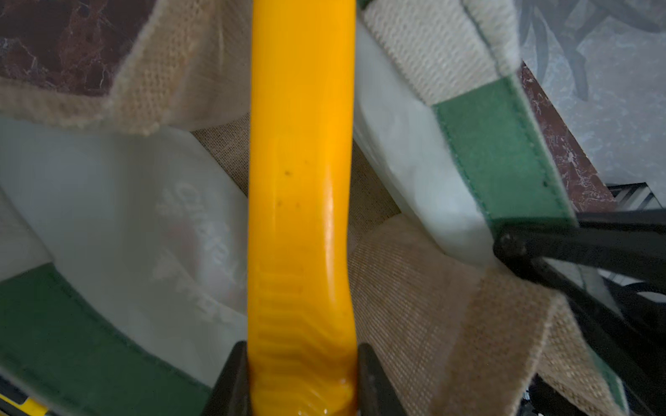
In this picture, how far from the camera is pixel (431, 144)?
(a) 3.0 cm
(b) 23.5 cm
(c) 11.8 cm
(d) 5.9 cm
c
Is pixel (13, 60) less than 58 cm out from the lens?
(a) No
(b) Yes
b
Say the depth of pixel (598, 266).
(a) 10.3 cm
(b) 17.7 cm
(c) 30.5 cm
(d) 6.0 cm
a
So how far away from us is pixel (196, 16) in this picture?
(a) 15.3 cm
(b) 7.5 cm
b
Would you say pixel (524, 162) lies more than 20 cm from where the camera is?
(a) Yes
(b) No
b
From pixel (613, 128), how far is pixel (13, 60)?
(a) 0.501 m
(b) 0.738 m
b
